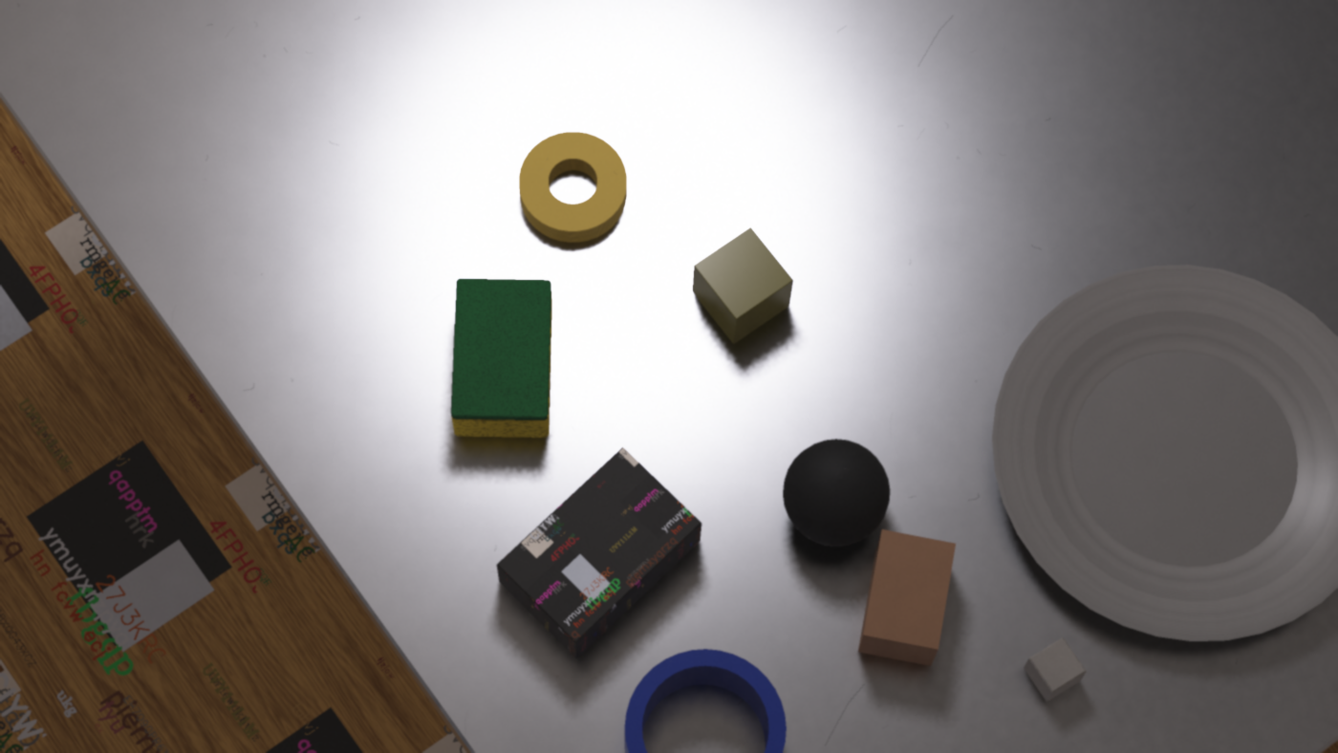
What is the depth value of the box @ 599,552? (Unit: meters) Answer: 1.72
What is the depth value of the block @ 907,597? (Unit: meters) Answer: 1.71
What is the depth value of the ball @ 836,492? (Unit: meters) Answer: 1.71
What is the depth value of the sponge @ 502,357? (Unit: meters) Answer: 1.76
